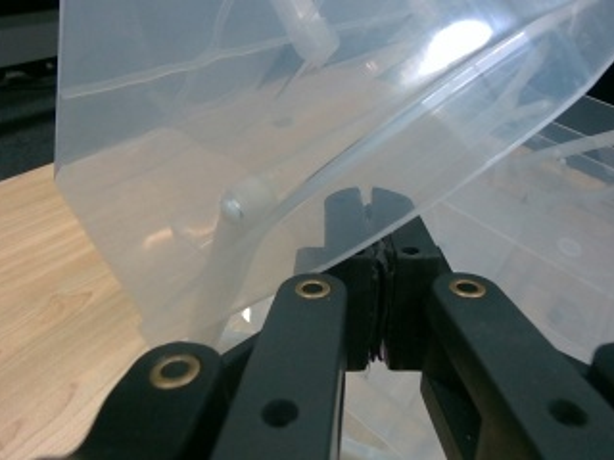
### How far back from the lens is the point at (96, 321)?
The point at (96, 321) sits about 31.7 centimeters away.

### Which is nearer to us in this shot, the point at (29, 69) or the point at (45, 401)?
I'd say the point at (45, 401).

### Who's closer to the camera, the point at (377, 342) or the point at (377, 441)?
That would be the point at (377, 342).

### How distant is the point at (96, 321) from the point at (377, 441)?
I get 21.9 centimeters.

